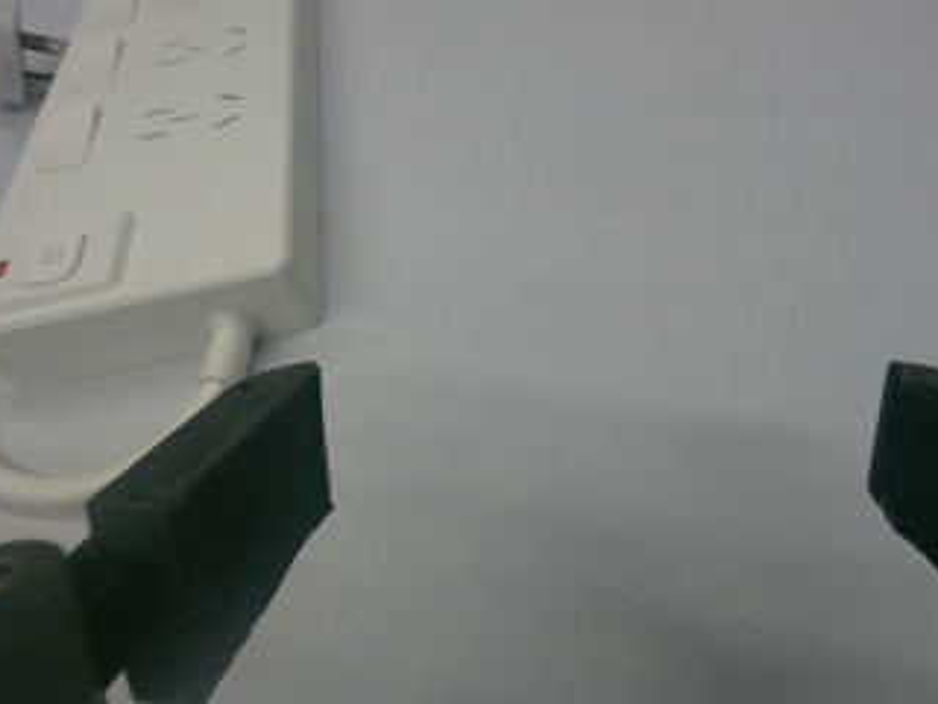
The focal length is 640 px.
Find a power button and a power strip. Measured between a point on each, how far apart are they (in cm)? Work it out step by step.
Power button: pixel (54, 256), depth ≈ 16.8 cm
Power strip: pixel (156, 230), depth ≈ 17.6 cm
Difference across the image ≈ 2.4 cm
Depth difference = 17.6 - 16.8 = 0.8 cm
Total distance = √(difference across the image² + depth difference²) = √(2.4² + 0.8²) = 2.5 cm
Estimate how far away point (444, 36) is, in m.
0.275
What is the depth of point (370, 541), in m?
0.145
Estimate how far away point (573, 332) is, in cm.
17.5
